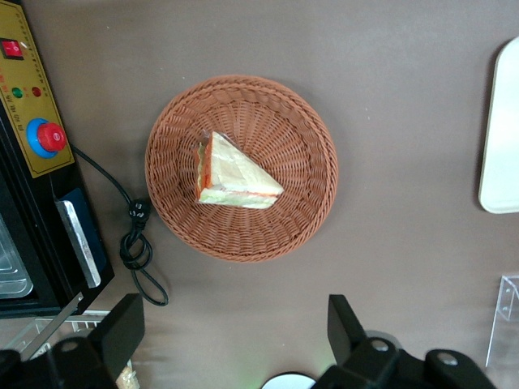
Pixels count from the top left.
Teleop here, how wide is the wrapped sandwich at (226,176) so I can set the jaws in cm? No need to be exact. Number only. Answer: 12
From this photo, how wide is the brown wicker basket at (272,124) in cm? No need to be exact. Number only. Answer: 29
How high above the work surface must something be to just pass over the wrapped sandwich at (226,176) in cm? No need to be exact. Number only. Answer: 13
